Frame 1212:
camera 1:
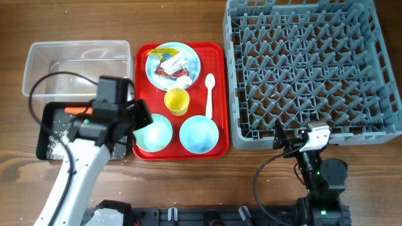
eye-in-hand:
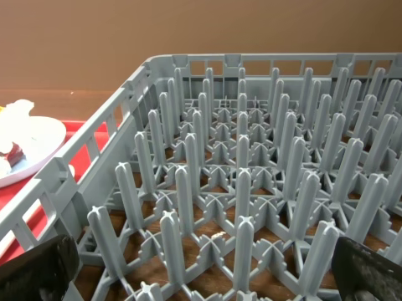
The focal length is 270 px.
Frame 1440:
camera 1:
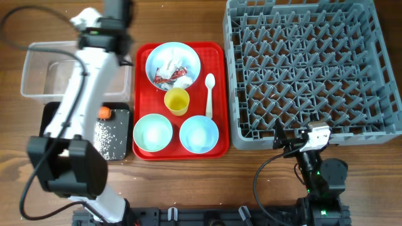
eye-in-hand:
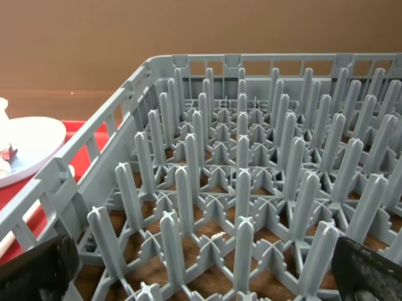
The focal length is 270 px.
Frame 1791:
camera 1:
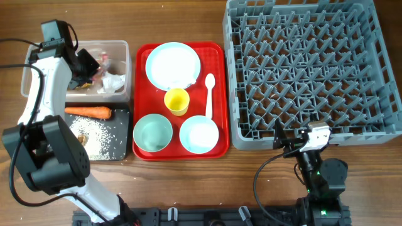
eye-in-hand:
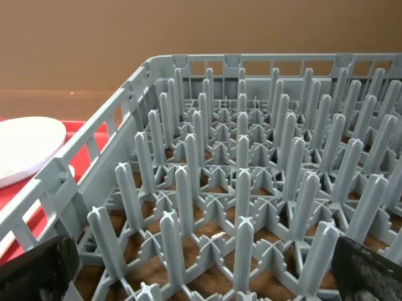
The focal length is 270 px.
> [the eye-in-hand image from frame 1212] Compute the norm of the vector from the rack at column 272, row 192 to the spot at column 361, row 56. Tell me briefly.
approx 29.5 cm
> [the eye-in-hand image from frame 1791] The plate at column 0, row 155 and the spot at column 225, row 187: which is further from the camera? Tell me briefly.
Looks like the plate at column 0, row 155.
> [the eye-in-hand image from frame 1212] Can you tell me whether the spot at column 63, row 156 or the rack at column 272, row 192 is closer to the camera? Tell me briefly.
the spot at column 63, row 156
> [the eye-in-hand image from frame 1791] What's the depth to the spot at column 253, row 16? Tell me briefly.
Roughly 52.3 cm.
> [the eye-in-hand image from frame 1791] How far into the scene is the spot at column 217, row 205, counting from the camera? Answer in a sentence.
I'd estimate 27.8 cm.
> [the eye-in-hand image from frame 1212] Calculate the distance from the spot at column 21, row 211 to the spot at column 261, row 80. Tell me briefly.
Straight line: 39.4 cm.
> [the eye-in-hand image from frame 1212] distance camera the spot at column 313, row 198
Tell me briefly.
22.1 cm from the camera.
